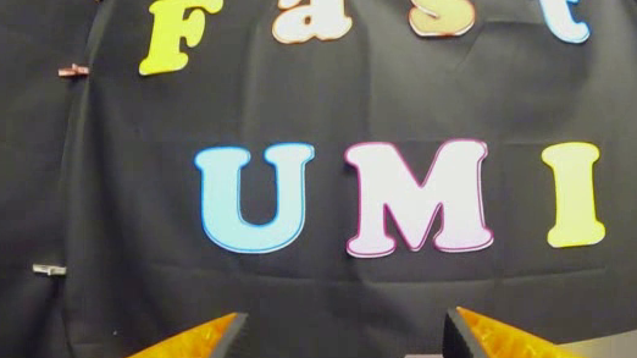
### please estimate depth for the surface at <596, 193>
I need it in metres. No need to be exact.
0.84

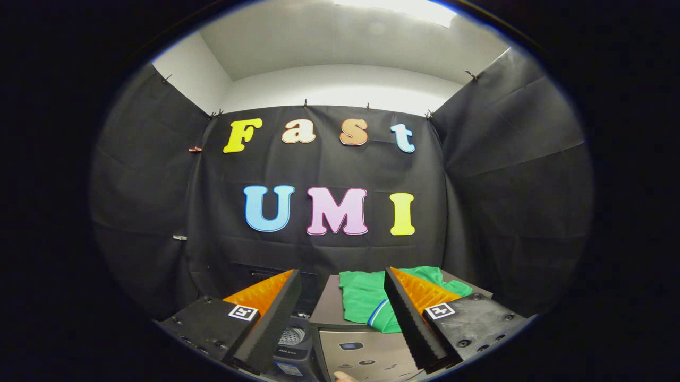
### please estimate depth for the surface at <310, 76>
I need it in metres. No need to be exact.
1.48

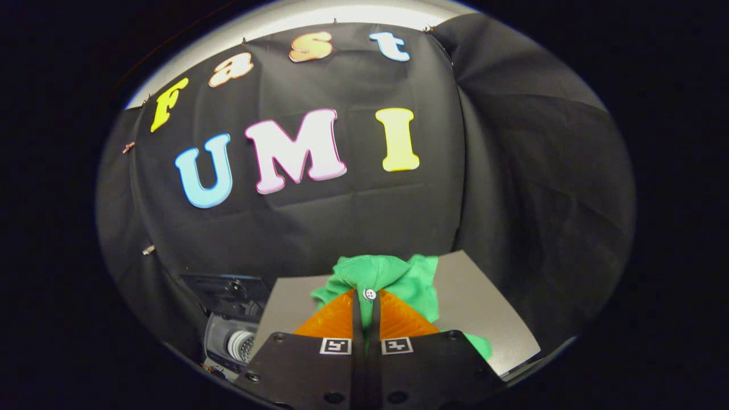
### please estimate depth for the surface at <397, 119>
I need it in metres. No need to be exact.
0.66

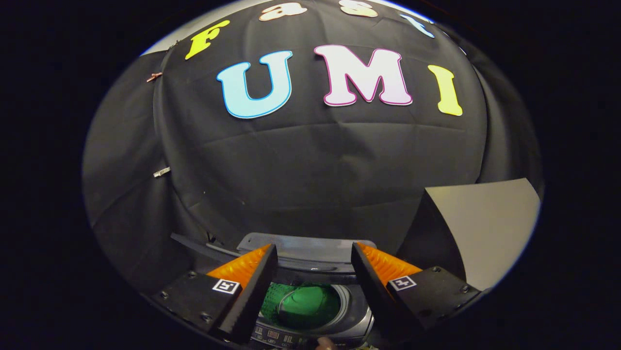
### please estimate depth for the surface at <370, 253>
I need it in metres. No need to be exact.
0.12

